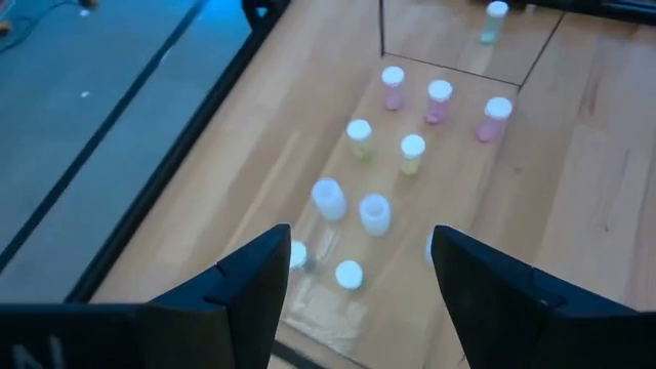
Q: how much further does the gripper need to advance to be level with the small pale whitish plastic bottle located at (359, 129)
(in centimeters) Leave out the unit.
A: 29.2
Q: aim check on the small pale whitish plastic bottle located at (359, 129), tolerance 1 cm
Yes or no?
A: No.
